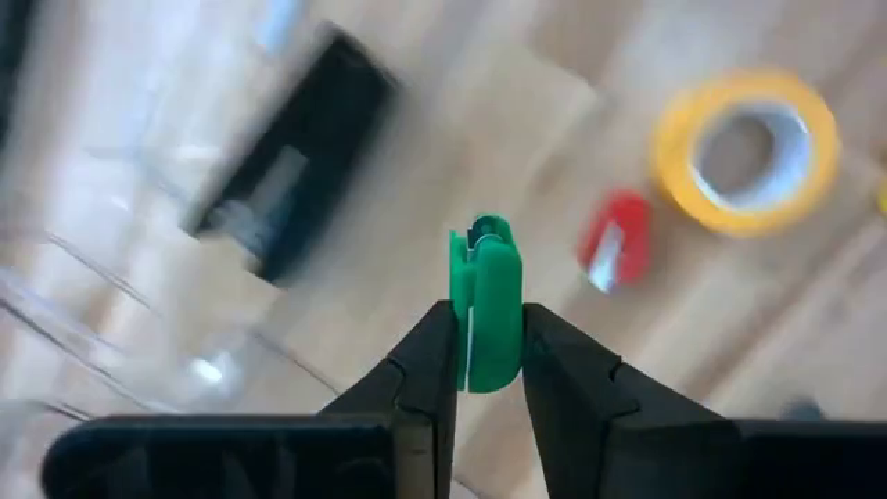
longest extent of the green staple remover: 4.1 centimeters.
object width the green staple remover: 1.5 centimeters.
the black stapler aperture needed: 4.6 centimeters.
